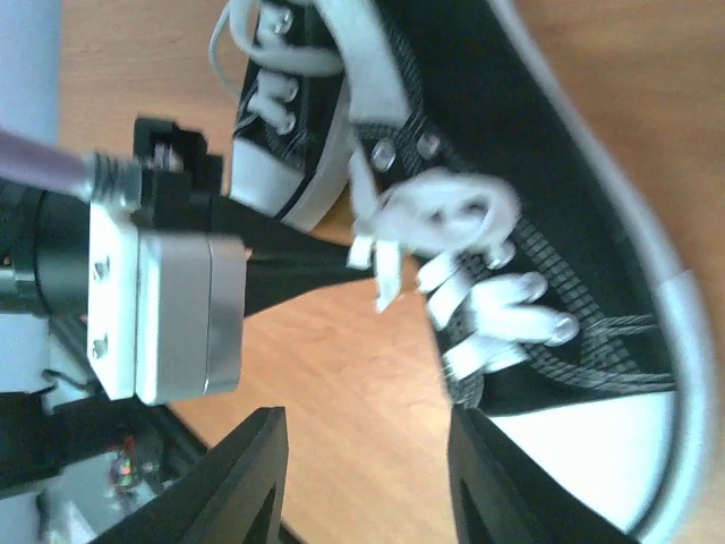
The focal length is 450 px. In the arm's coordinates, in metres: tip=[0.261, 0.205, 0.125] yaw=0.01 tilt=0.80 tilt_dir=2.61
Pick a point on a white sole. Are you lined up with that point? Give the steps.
White sole: at (683, 316)
Where the gripper would land if lowered straight down: (516, 359)
Gap right in the image ≈ 0.044 m
Gap up in the image ≈ 0.018 m
Image right, in the arm's axes = (cos(yaw), sin(yaw)) = (cos(0.01), sin(0.01)) = (1.000, 0.010)
Image up, in the arm's axes = (-sin(yaw), cos(yaw)) = (-0.010, 1.000)
Move = gap right * image right + gap up * image up = 0.044 * (1.000, 0.010) + 0.018 * (-0.010, 1.000) = (0.044, 0.018) m
Target = tip + move = (0.261, 0.205) + (0.044, 0.018) = (0.305, 0.223) m
Length of the move = sqrt(0.044^2 + 0.018^2) = 0.048 m
Lined up (within 0.02 m)? 0.048 >= 0.02, so no
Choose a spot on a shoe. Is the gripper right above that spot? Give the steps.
Shoe: at (290, 155)
Where the gripper would land if lowered straight down: (516, 359)
Gap right in the image ≈ -0.121 m
Gap up in the image ≈ 0.083 m
Image right, in the arm's axes = (cos(yaw), sin(yaw)) = (cos(0.01), sin(0.01)) = (1.000, 0.010)
Image up, in the arm's axes = (-sin(yaw), cos(yaw)) = (-0.010, 1.000)
Move = gap right * image right + gap up * image up = -0.121 * (1.000, 0.010) + 0.083 * (-0.010, 1.000) = (-0.122, 0.082) m
Target = tip + move = (0.261, 0.205) + (-0.122, 0.082) = (0.139, 0.287) m
Length of the move = sqrt((-0.122)^2 + 0.082^2) = 0.147 m
Lined up (within 0.02 m)? 0.147 >= 0.02, so no
